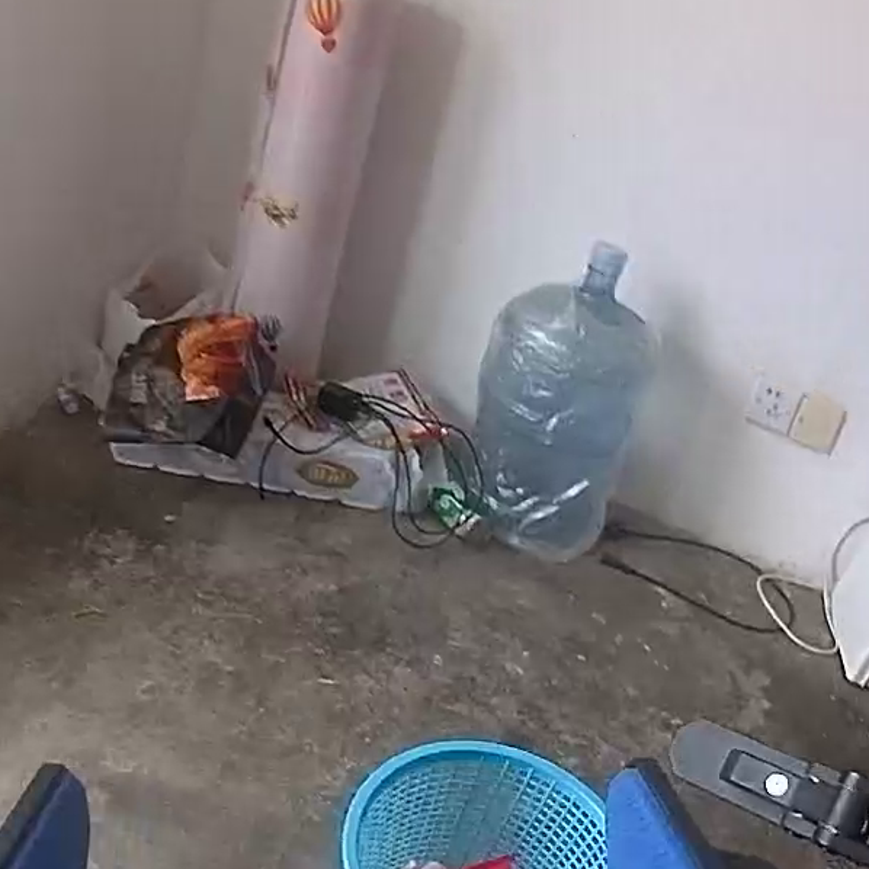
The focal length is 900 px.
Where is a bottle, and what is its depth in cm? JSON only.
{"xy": [567, 365], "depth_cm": 128.8}
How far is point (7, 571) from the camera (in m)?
1.148
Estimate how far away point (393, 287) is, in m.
1.553
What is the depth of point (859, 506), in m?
1.458
